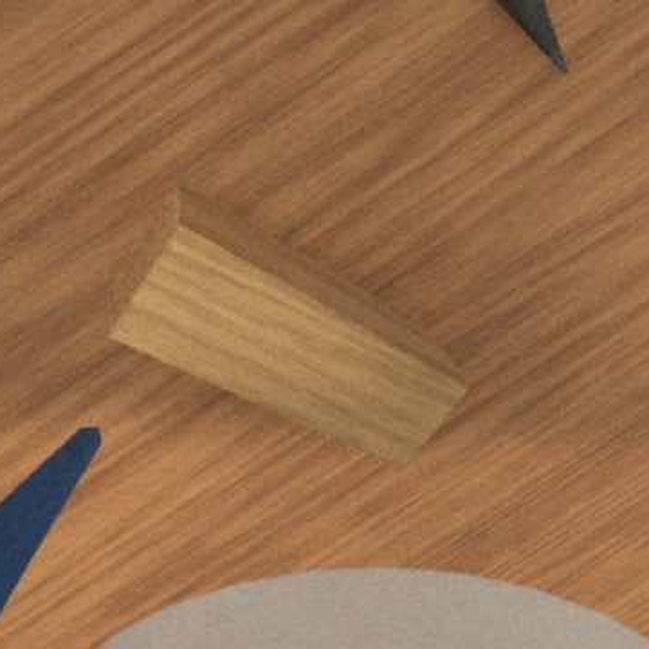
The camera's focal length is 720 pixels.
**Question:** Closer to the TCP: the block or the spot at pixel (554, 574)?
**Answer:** the block

